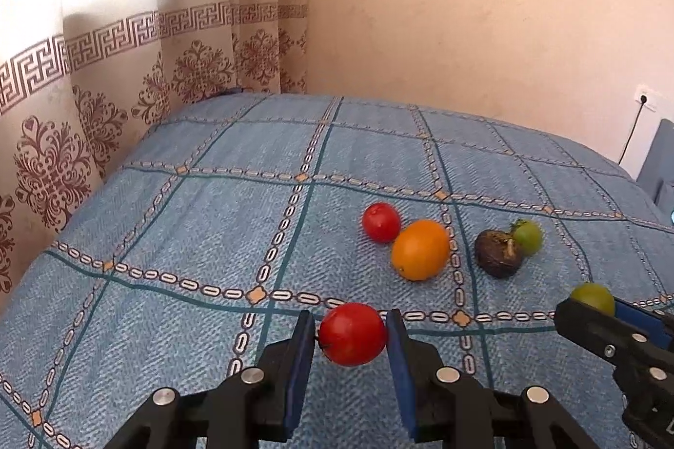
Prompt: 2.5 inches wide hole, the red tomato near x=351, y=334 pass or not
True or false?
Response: true

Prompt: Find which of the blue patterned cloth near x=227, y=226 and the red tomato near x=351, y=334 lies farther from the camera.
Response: the blue patterned cloth

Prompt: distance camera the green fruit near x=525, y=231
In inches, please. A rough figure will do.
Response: 8 inches

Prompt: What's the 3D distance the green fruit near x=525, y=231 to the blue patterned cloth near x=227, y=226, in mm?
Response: 227 millimetres

